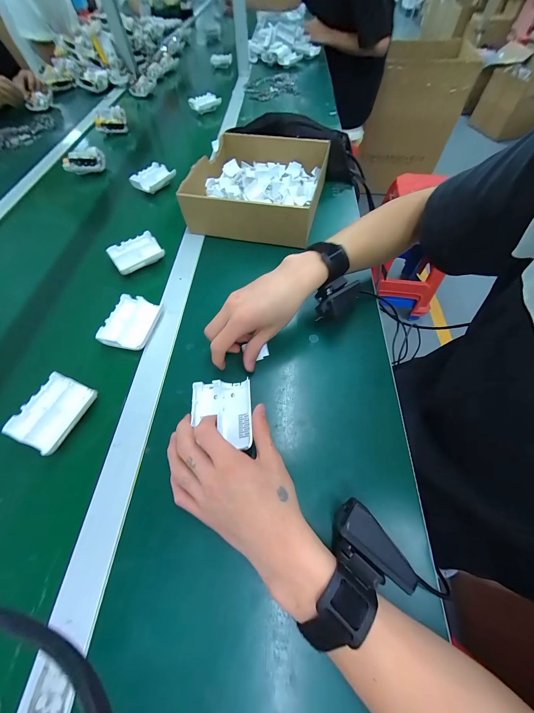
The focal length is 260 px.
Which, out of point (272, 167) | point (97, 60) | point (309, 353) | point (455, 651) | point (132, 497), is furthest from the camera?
point (97, 60)

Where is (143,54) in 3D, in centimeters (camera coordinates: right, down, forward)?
(-47.5, -116.4, 98.4)

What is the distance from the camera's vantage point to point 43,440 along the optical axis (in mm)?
288

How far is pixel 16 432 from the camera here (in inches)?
11.27

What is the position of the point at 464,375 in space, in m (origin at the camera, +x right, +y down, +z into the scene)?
(0.230, 0.021, 0.297)

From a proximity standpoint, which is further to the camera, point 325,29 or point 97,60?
point 325,29

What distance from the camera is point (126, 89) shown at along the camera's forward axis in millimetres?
874

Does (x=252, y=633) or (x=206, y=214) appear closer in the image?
(x=252, y=633)

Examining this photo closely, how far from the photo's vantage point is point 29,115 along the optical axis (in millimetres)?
788

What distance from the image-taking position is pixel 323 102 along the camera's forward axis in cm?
75.1

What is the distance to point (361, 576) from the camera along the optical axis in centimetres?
20.4

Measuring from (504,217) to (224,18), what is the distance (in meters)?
1.783

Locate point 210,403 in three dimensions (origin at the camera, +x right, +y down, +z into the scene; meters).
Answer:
(-0.068, 0.056, 0.307)

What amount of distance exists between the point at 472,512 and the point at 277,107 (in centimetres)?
109.2

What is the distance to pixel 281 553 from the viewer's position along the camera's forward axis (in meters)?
0.202

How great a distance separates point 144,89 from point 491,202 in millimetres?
1111

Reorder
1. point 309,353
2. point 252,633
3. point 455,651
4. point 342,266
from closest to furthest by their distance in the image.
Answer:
1. point 455,651
2. point 252,633
3. point 342,266
4. point 309,353

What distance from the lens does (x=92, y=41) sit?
863mm

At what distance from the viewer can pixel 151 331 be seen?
36.9 cm

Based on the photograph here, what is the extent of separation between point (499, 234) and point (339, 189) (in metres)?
0.400

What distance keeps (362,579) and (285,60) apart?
1450 mm

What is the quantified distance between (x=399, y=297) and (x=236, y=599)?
1.181 m

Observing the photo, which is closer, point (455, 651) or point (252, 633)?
point (455, 651)
